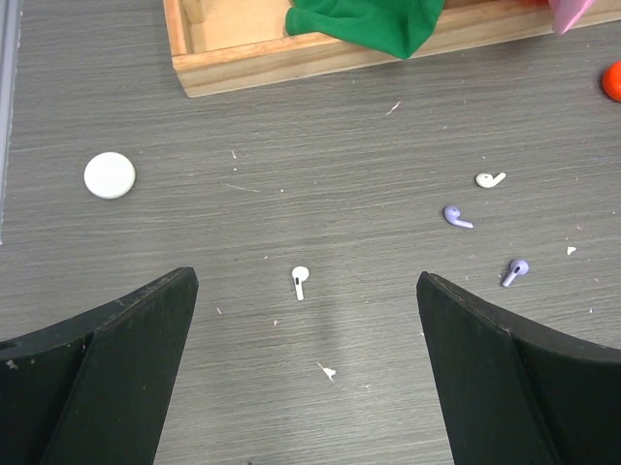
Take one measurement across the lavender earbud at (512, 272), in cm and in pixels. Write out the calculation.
Real span ~ 3.4 cm
Edges: (501, 284), (525, 260)
Apparent span = sqrt((525 - 501)**2 + (284 - 260)**2) = 34 px
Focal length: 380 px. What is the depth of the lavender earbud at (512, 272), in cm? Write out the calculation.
Depth = focal length * real span / apparent span = 380 * 3.4 / 34 = 38.0 cm
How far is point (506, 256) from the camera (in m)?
0.39
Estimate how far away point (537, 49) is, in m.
0.45
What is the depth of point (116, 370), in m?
0.09
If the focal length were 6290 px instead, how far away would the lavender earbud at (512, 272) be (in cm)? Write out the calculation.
Depth = focal length * real span / apparent span = 6290 * 3.4 / 34 = 629.0 cm
